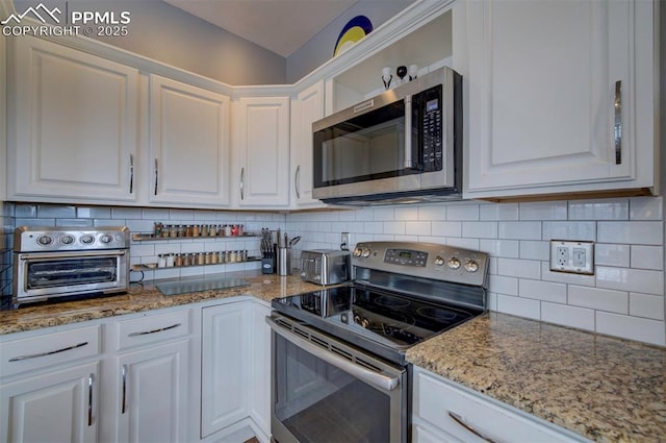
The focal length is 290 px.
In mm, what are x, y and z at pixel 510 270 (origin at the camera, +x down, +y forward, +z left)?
(205, 1218, -745)

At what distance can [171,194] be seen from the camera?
1.79m

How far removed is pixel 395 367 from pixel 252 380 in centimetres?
114

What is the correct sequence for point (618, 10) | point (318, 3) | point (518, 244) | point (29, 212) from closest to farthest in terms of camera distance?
point (618, 10), point (518, 244), point (29, 212), point (318, 3)

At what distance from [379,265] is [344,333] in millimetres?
661

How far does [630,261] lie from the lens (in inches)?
37.1

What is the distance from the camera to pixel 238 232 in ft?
7.68

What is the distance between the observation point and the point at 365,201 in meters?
1.59

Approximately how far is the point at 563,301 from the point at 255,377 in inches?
60.4

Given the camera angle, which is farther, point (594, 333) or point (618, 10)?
point (594, 333)

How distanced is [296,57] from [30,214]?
221 centimetres

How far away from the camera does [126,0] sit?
1.89 m

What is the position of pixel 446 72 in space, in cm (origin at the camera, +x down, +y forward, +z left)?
(-53, 104, -41)

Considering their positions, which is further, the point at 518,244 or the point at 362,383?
the point at 518,244

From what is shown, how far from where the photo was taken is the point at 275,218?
8.44ft

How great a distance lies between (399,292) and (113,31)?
7.89 ft

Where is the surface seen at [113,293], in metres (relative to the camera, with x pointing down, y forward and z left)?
(0.39, 1.57, 1.18)

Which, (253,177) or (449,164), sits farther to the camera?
(253,177)

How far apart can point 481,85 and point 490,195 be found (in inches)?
15.1

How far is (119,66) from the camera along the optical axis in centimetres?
160

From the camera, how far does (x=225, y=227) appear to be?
229 cm

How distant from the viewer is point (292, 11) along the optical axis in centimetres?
213

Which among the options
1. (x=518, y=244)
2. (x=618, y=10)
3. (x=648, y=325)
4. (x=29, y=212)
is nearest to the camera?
(x=618, y=10)
